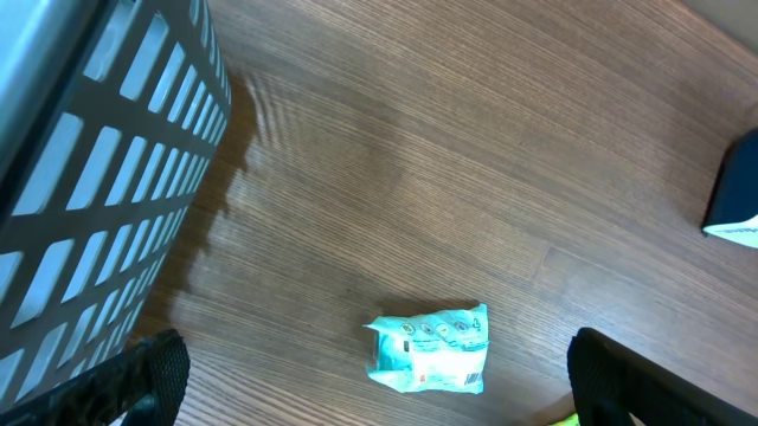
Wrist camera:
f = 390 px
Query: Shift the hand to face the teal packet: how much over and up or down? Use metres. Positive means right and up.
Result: [+0.041, -0.167]
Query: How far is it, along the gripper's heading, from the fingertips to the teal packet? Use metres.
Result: 0.159
